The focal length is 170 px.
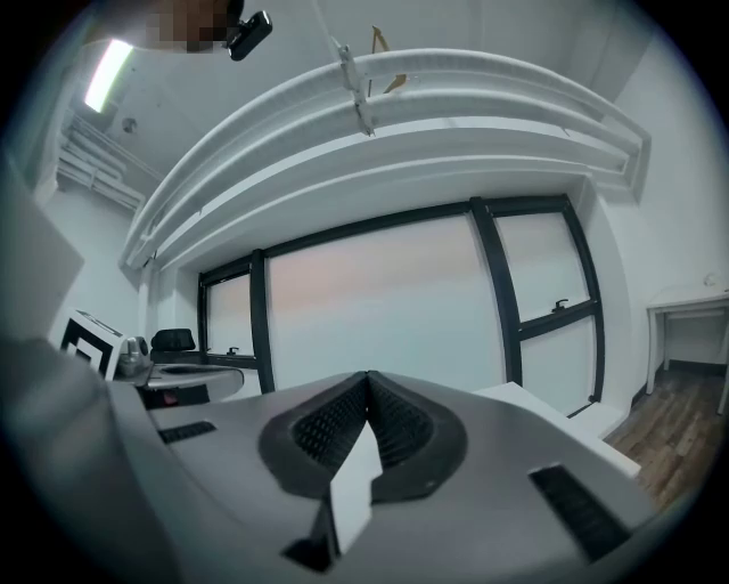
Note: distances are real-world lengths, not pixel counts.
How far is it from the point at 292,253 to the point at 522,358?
1.751m

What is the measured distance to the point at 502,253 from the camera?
906 millimetres

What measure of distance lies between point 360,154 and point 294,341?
4.197ft

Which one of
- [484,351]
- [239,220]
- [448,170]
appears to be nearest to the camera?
[448,170]

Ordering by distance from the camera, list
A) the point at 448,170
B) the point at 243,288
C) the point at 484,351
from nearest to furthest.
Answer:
the point at 448,170 → the point at 484,351 → the point at 243,288

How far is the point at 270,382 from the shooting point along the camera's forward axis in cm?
110.7

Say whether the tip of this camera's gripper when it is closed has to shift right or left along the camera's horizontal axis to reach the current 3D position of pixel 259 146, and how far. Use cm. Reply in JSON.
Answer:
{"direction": "left", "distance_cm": 53.3}

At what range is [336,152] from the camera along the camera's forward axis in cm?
80.0

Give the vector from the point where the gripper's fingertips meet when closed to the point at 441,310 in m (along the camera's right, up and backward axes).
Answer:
(0.461, -0.078, -0.893)

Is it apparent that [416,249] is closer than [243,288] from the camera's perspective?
Yes

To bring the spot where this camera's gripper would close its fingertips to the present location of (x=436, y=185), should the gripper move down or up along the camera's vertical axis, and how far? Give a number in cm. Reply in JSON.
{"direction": "up", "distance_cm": 64.2}

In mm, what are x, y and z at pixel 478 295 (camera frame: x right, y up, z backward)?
(694, -42, -962)

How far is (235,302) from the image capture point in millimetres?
1310

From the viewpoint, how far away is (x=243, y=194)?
0.926 meters

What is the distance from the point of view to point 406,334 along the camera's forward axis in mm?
1021

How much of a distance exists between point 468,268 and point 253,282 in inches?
61.40

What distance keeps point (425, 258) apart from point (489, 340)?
0.652 m

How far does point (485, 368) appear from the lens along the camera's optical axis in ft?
2.897

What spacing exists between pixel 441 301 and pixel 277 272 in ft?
3.995

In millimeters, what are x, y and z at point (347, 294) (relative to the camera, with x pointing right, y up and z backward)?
(-124, -37, -1134)

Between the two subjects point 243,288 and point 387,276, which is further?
point 243,288

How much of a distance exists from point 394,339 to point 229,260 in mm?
1576

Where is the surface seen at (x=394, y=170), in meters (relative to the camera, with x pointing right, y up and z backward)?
(0.152, 0.647, -0.830)

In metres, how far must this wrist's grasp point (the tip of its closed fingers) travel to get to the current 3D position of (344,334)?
1.030

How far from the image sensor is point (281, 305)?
4.031 ft

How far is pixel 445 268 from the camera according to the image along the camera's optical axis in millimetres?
1031

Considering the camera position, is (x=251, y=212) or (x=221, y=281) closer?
(x=251, y=212)
